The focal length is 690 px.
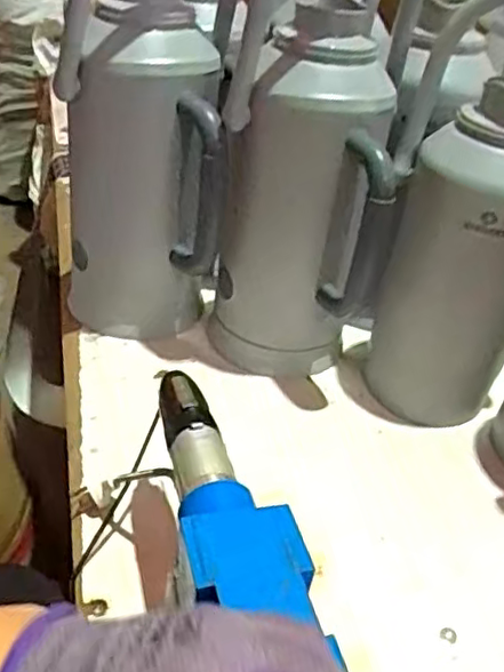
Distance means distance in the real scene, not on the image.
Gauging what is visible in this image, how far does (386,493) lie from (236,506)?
296 mm

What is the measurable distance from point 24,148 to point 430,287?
198.4 cm

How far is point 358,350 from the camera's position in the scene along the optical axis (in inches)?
34.35

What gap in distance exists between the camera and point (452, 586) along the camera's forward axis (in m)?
0.603

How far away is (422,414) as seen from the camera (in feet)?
2.610

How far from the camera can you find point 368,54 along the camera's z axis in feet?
2.101

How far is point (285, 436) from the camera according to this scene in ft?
2.376

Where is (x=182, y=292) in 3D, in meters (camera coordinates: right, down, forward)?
(-0.081, -0.051, 0.812)

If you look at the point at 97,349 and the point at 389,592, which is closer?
the point at 389,592

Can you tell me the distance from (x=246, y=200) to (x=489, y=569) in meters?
0.434

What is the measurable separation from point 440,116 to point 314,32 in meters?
0.157

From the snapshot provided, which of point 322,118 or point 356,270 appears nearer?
point 322,118

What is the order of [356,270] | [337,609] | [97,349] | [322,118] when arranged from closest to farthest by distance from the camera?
[337,609]
[322,118]
[356,270]
[97,349]

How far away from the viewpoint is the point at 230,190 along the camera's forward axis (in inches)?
28.73

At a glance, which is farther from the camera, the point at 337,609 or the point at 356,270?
the point at 356,270

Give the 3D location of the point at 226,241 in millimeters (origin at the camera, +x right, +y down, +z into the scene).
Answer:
(-27, -104, 768)

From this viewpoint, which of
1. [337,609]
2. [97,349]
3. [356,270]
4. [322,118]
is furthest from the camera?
[97,349]

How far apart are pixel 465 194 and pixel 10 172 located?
212.6 centimetres

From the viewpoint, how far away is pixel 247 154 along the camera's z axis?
0.695m

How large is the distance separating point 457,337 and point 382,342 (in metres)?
0.082

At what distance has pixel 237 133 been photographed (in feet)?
2.236

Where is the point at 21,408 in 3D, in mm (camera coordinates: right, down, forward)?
(-465, 147, 1401)

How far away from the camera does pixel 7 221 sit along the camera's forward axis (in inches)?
95.17
